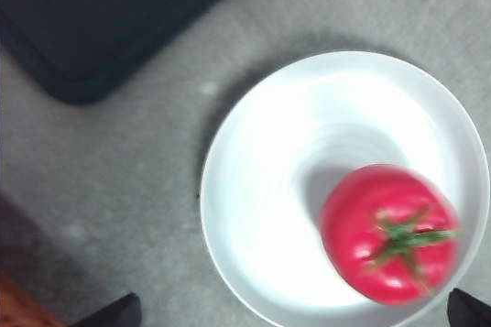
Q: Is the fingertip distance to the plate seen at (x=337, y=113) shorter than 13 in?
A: Yes.
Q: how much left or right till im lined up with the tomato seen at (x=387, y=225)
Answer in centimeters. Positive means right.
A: +4.8
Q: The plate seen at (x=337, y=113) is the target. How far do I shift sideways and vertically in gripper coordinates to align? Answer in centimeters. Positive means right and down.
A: +2.6, -3.1
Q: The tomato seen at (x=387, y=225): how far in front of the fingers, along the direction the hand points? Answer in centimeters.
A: 10.1
